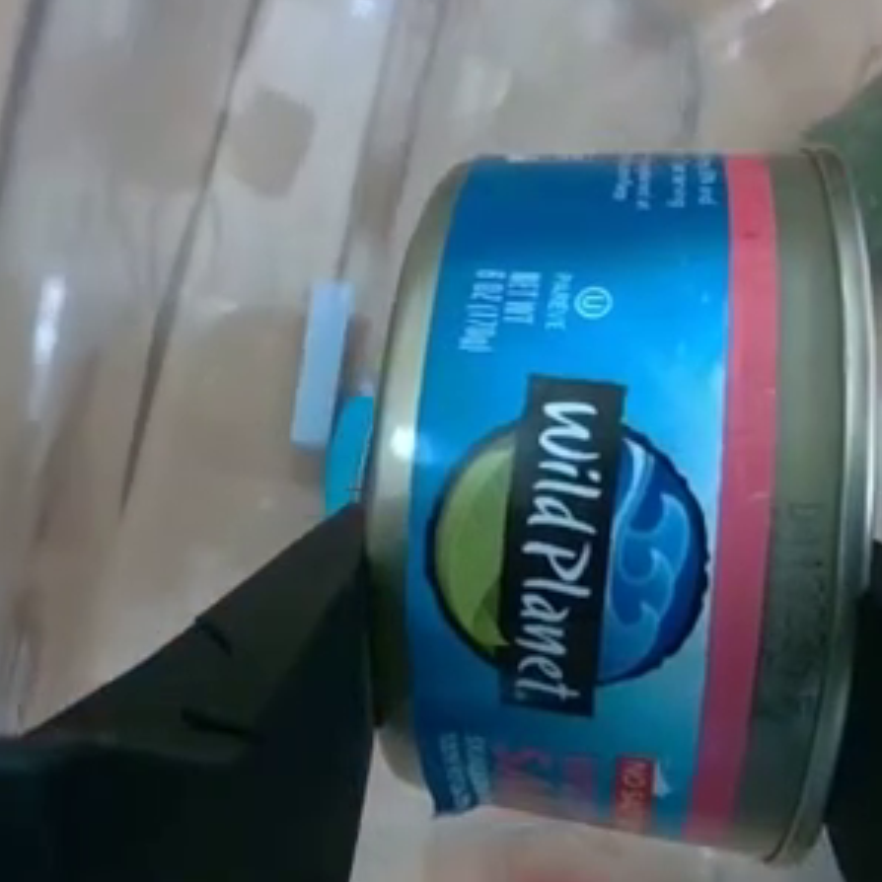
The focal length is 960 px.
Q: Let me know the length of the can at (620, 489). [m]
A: 0.068 meters
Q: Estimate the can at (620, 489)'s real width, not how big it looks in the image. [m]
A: 0.045 meters
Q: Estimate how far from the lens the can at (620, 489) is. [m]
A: 0.082 meters
